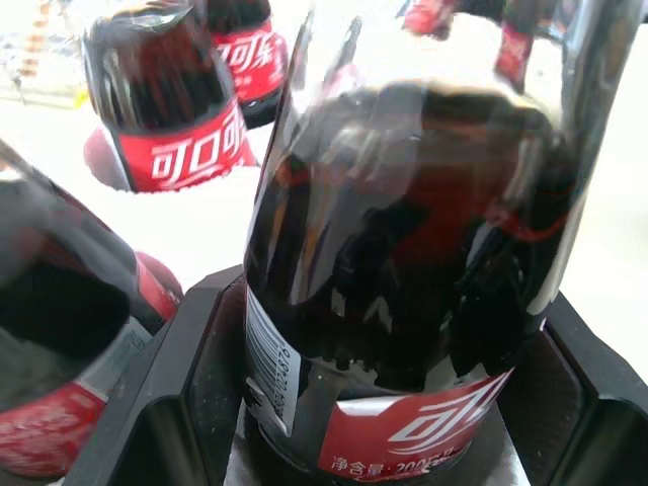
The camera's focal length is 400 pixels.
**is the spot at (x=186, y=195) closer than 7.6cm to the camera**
no

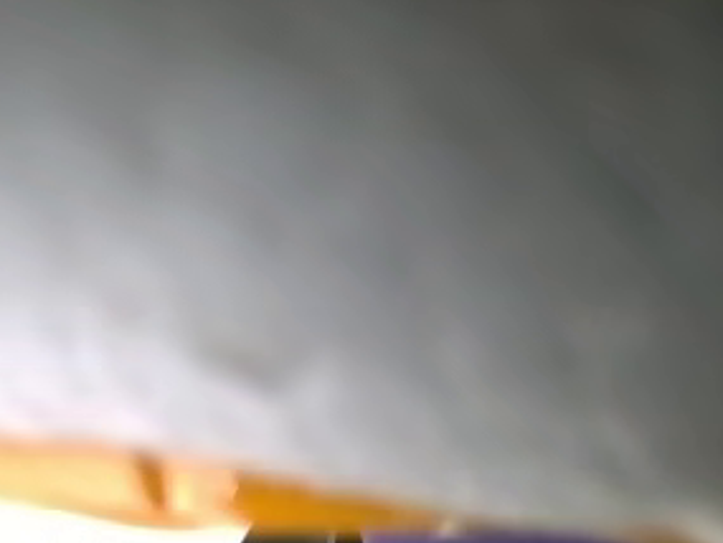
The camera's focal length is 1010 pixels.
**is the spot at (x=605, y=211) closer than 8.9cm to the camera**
yes

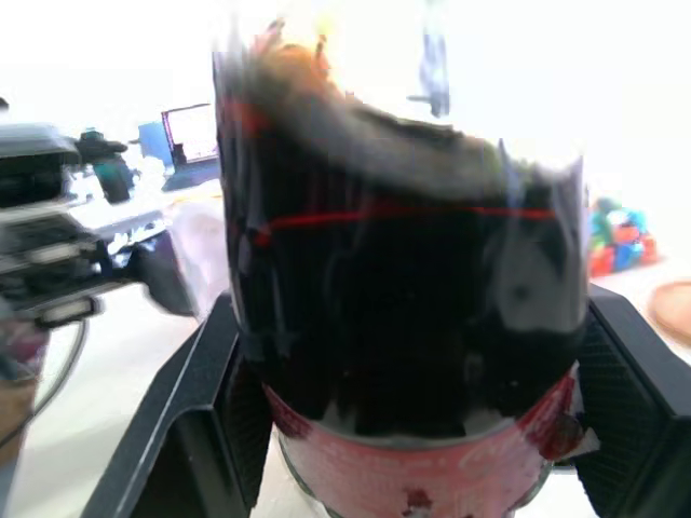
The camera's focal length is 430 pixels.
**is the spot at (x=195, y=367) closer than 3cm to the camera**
no

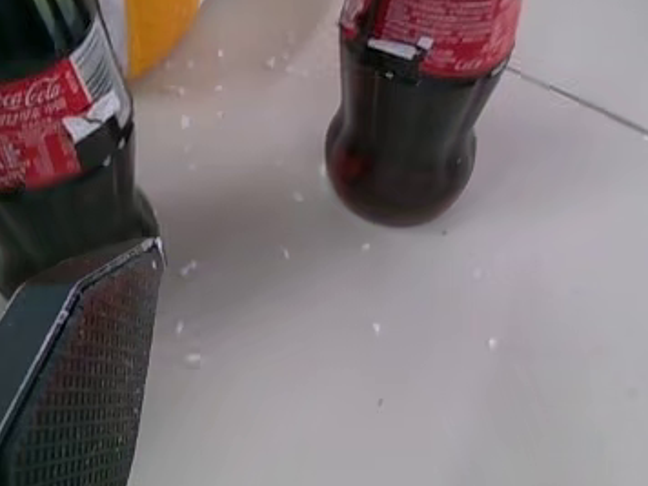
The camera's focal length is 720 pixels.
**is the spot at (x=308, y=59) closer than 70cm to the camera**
yes

